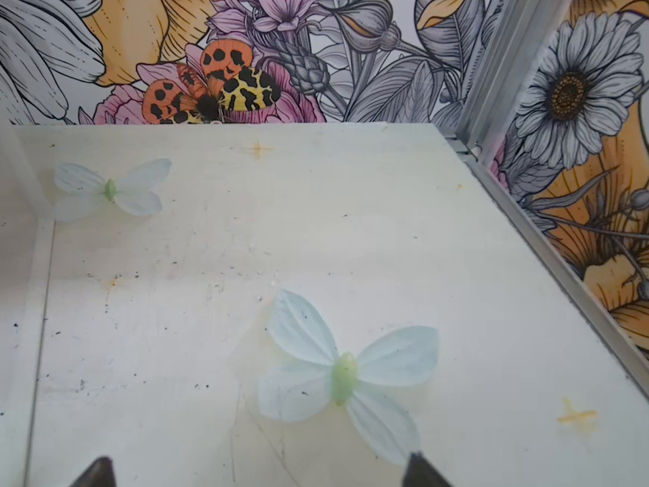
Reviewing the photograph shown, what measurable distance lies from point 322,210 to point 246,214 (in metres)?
0.063

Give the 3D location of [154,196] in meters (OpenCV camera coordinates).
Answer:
(-0.146, -0.037, 0.301)

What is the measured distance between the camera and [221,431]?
0.595 feet

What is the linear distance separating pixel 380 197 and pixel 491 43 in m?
0.224

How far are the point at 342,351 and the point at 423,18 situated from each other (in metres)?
0.340

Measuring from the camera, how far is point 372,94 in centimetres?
45.4

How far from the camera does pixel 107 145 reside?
0.345m

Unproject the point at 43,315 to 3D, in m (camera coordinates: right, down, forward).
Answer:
(-0.176, 0.042, 0.207)

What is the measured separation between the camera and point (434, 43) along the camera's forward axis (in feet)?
1.421

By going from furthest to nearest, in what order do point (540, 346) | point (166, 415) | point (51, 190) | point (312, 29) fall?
point (312, 29) → point (51, 190) → point (540, 346) → point (166, 415)

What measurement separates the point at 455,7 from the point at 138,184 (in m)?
0.351

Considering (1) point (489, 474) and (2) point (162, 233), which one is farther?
(2) point (162, 233)

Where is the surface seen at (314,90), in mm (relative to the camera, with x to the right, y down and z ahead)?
(-15, -160, 435)

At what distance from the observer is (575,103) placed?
1.281 ft

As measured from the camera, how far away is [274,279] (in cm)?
25.9

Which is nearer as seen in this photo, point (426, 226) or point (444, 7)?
point (426, 226)

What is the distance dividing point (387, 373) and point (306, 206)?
14.8 centimetres

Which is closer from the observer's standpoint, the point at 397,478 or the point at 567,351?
the point at 397,478

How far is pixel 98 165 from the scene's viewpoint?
0.322 meters

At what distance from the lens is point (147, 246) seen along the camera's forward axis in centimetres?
26.1

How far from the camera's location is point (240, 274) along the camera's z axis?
0.257m

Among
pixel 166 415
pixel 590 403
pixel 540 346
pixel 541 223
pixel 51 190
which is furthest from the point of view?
pixel 541 223

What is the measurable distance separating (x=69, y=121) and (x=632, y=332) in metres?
0.564
